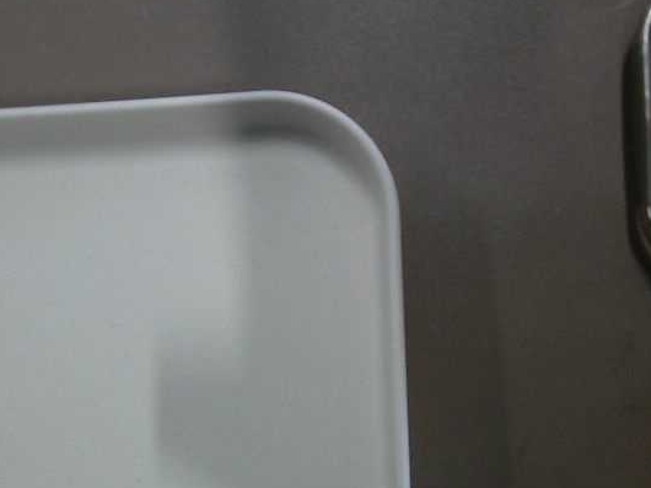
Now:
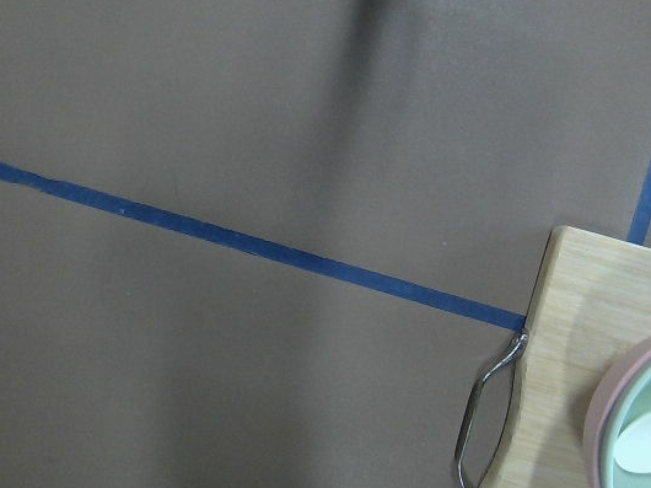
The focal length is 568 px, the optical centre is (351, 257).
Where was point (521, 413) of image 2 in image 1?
out of view
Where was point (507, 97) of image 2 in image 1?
out of view
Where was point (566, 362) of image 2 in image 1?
out of view
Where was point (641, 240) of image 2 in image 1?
out of view
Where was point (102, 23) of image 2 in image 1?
out of view
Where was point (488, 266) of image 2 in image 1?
out of view
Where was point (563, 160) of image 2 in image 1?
out of view
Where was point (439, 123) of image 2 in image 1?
out of view
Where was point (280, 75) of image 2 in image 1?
out of view
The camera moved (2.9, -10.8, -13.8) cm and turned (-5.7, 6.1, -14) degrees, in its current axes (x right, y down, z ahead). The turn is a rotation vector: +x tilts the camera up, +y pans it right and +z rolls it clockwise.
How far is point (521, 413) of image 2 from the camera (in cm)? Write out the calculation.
Same point in image 1: out of view, so can't triangulate
Depth by eye ≈ 31.4 cm
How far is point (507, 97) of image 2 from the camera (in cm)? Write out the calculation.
Same point in image 1: out of view, so can't triangulate
Depth by eye ≈ 32.5 cm
